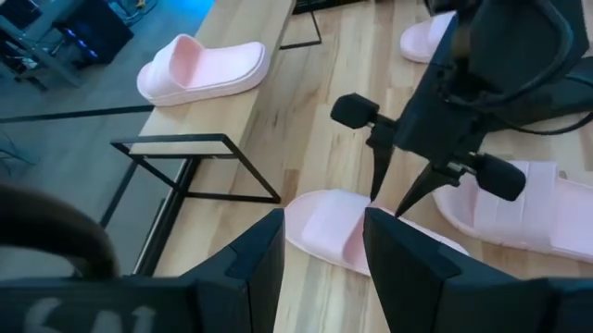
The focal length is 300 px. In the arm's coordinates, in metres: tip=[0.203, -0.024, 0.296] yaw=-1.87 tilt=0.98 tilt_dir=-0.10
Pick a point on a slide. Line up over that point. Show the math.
Slide: pixel (338, 230)
Spot straight below the gripper: (380, 326)
Offset right in the image: about -0.033 m
Offset up in the image: about 0.103 m
Image right, in the arm's axes = (cos(yaw), sin(yaw)) = (cos(-1.87), sin(-1.87)) = (-0.295, -0.956)
Image up, in the arm's axes = (-sin(yaw), cos(yaw)) = (0.956, -0.295)
Move = offset right * image right + offset up * image up = -0.033 * (-0.295, -0.956) + 0.103 * (0.956, -0.295) = (0.108, 0.001) m
New position = tip + move = (0.203, -0.024) + (0.108, 0.001) = (0.311, -0.023) m
Distance to move = sqrt(0.108^2 + 0.001^2) = 0.108 m
Lined up already (within 0.02 m)? 0.108 >= 0.02, so no
